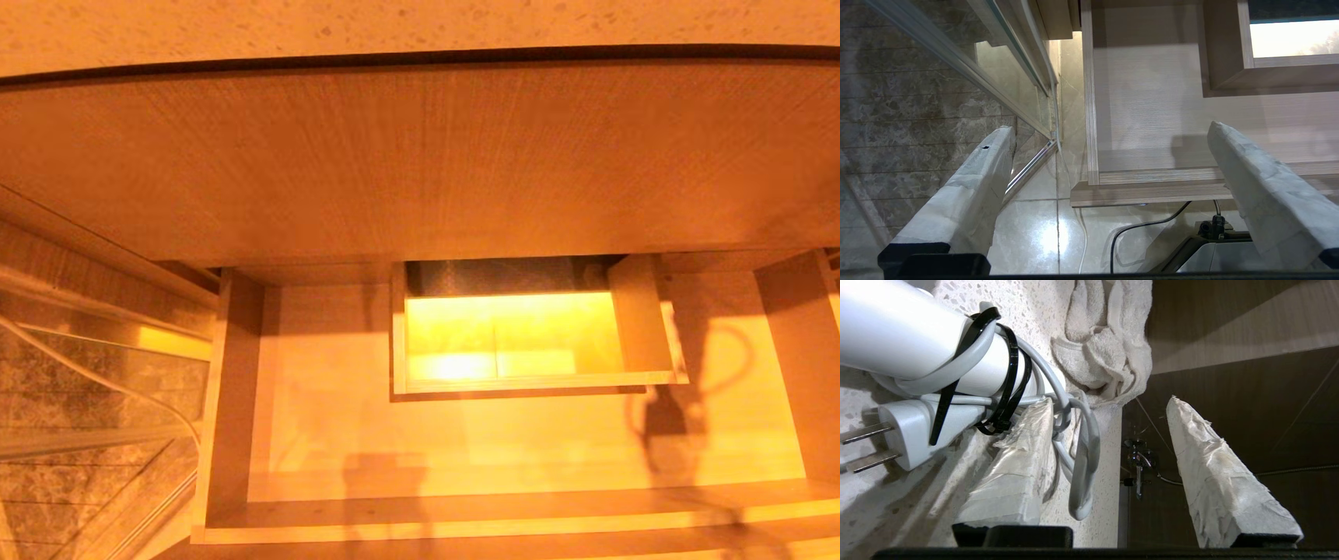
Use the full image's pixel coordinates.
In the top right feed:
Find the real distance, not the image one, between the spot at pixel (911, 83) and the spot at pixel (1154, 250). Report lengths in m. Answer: 0.932
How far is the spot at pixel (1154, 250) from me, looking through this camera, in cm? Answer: 76.1
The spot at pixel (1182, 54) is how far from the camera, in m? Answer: 0.543
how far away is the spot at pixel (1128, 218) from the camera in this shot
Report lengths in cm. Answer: 77.1
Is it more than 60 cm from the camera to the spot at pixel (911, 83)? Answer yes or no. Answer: yes
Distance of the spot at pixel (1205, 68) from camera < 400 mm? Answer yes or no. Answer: no
